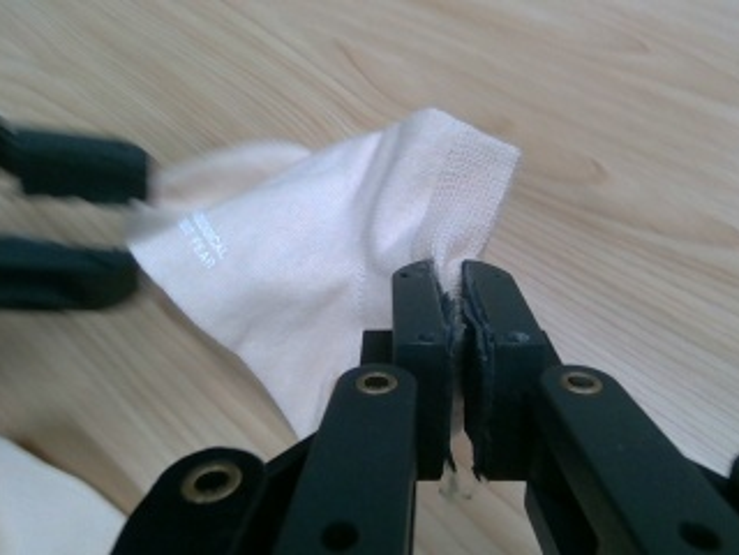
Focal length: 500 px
Please tell me the depth of the sock located at <301, 267> as seen from the camera. Report lengths in cm. Digits only.
13.2
Calculate the distance from the sock located at <301, 267> to pixel <723, 364>. Report lengths in cm. Digits only.
12.5
Please estimate how far pixel <525, 313> lies from pixel <352, 84>. Report lengths in cm. Digits only.
17.3
Checking: how far is pixel <596, 206> from my camera right now, in cm? Digits only.
17.0
Which one is farther, camera-wise: pixel <735, 445> or pixel <352, 84>?
pixel <352, 84>
